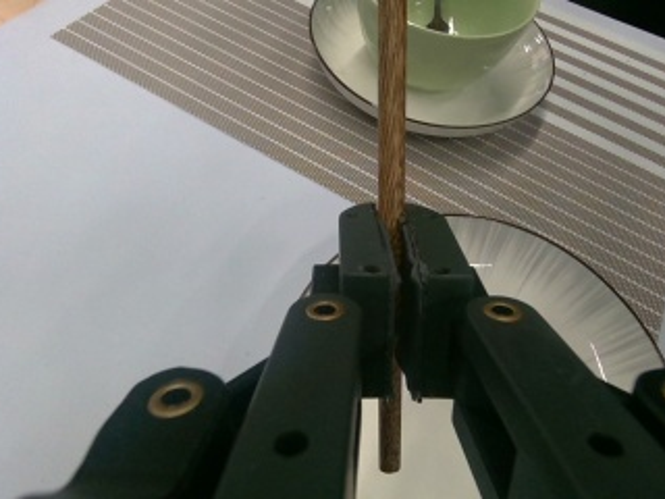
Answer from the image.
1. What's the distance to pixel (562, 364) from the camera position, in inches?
2.5 in.
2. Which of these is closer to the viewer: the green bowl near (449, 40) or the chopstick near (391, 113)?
The chopstick.
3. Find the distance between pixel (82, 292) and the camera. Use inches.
9.5 in.
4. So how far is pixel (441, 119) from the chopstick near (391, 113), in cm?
23.2 cm.
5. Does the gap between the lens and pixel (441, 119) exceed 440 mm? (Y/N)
N.
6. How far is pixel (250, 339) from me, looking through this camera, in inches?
9.3 in.
